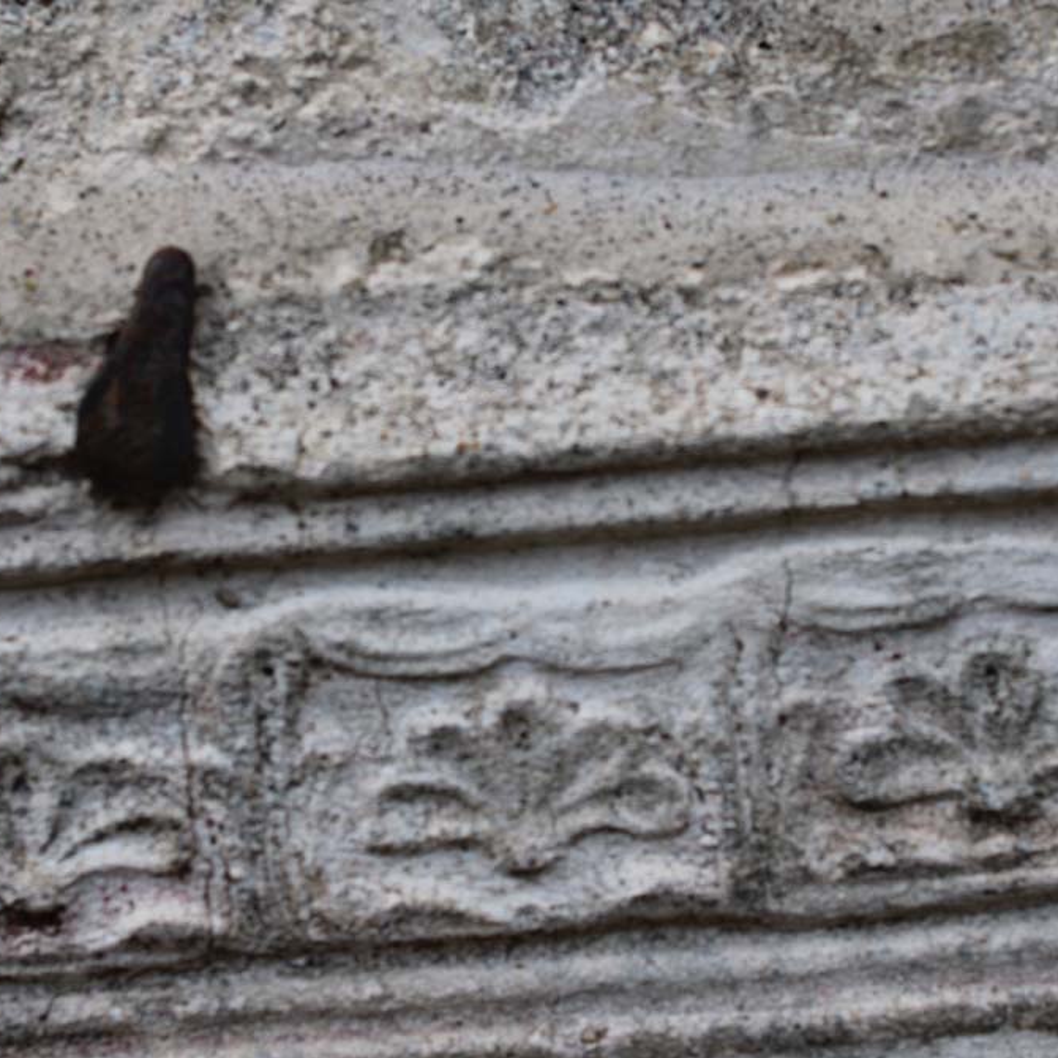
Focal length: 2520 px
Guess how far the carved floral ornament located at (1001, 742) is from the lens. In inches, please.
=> Approximately 30.3 inches.
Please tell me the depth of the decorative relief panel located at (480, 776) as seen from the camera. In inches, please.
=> Its depth is about 30.0 inches.
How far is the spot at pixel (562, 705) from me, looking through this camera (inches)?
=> Its depth is about 30.0 inches.
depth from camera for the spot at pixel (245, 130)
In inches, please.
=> Its depth is about 30.5 inches.
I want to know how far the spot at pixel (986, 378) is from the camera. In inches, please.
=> Maybe 29.6 inches.
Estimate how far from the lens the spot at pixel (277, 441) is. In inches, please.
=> 29.3 inches from the camera.
